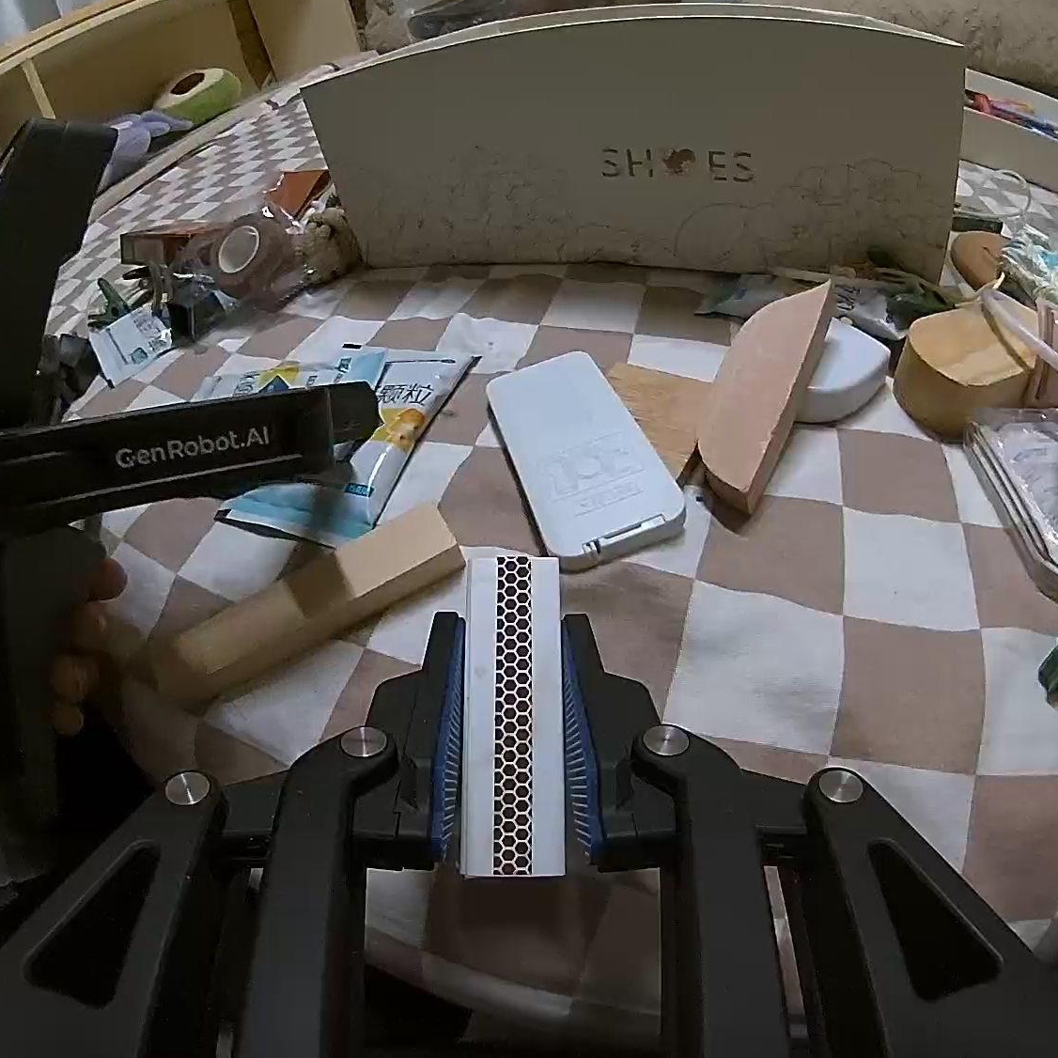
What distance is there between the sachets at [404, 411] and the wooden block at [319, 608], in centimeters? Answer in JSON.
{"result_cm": 7.8}
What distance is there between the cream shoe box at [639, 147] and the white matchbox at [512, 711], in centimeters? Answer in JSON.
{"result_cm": 21.5}
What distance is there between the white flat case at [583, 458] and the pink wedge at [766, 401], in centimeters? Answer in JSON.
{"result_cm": 5.7}
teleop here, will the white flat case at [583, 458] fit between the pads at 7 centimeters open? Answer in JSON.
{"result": true}
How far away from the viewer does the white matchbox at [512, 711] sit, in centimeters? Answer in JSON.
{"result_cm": 10.0}
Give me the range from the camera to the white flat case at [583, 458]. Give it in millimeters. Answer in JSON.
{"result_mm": 164}
